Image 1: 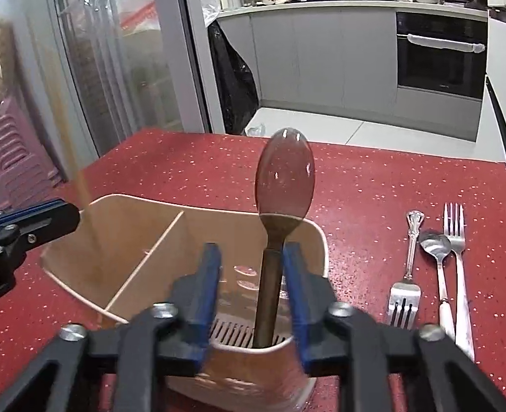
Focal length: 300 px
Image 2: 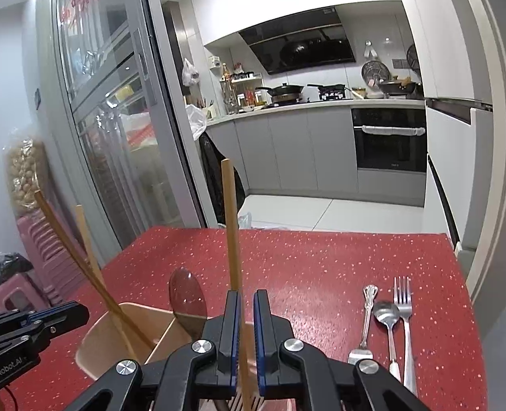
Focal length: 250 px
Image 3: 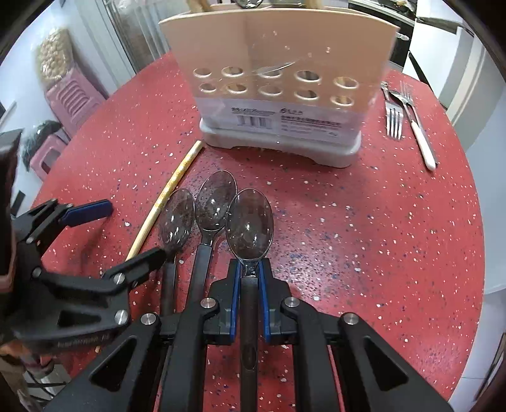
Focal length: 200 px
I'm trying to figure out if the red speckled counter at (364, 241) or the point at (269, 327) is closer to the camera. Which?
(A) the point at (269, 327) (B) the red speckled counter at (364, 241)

A

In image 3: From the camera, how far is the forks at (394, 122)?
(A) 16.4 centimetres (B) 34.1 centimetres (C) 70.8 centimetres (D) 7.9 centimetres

A

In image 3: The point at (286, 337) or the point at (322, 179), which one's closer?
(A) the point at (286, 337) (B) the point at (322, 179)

A

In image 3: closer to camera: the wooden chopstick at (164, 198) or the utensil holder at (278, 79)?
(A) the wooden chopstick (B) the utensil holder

B

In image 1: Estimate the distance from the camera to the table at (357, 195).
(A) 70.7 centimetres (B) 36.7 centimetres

B

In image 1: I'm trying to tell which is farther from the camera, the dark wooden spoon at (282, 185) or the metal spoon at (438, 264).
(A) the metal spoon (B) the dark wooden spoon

A

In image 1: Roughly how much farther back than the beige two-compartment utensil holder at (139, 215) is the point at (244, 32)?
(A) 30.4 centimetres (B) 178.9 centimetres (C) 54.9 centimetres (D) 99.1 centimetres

B

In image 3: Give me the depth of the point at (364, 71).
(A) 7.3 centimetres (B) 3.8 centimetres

A

